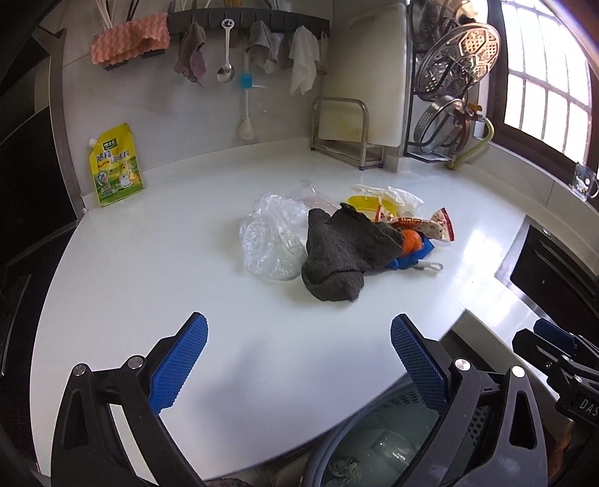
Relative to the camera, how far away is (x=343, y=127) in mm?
514

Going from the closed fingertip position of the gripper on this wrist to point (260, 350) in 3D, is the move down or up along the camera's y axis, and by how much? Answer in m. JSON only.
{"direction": "down", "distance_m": 0.043}

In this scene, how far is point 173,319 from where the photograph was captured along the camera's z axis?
18.4 centimetres

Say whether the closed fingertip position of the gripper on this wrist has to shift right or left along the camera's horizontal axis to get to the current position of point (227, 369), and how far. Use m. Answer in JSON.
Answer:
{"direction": "left", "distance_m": 0.055}

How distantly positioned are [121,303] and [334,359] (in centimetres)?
22.6

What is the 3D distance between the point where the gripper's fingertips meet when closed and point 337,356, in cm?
6.4

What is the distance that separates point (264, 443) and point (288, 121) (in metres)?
0.677

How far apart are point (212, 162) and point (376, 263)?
0.489 meters

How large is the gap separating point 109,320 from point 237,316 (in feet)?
0.483

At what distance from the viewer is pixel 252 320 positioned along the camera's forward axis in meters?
0.189

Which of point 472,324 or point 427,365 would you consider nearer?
point 427,365

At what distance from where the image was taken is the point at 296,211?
27.0 centimetres

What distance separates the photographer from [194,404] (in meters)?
0.125

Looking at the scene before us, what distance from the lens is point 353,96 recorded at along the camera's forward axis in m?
0.450

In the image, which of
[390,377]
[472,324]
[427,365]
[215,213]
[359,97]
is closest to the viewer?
[427,365]

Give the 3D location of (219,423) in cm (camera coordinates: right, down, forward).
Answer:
(-5.5, 11.7, 11.6)

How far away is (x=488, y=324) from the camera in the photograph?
0.170 meters

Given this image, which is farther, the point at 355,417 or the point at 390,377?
the point at 390,377

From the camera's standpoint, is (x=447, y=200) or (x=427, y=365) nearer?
(x=427, y=365)

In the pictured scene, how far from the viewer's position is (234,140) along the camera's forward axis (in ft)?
1.758

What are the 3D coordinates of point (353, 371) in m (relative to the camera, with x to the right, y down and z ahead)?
(0.040, 0.090, 0.151)

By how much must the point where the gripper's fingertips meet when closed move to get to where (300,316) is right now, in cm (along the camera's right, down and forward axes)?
(0.0, 2.2, 6.3)

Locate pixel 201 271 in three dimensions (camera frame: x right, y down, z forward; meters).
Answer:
(-0.108, 0.022, 0.236)

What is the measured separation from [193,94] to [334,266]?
1.709 ft

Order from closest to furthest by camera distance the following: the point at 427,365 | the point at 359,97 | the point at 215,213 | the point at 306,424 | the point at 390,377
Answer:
the point at 427,365, the point at 306,424, the point at 390,377, the point at 215,213, the point at 359,97

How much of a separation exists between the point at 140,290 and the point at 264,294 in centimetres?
14.4

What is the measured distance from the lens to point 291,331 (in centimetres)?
18.1
